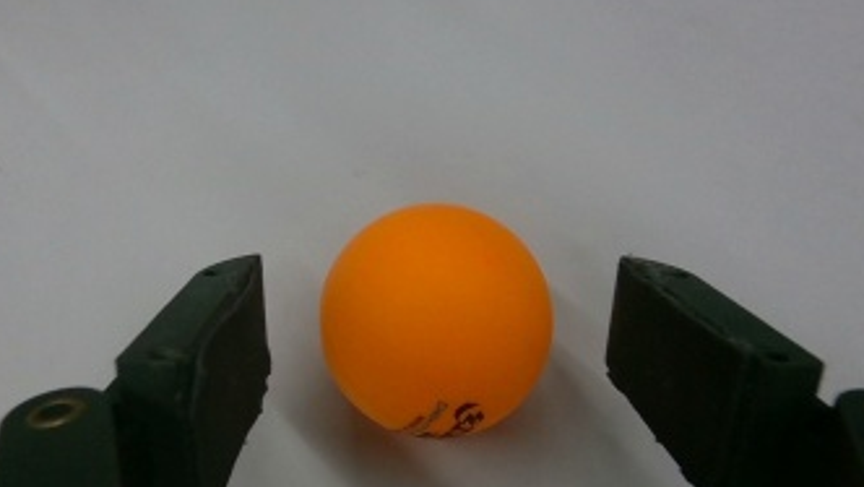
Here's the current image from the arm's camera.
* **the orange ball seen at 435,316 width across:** 4 centimetres
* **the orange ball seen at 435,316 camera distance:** 8 centimetres
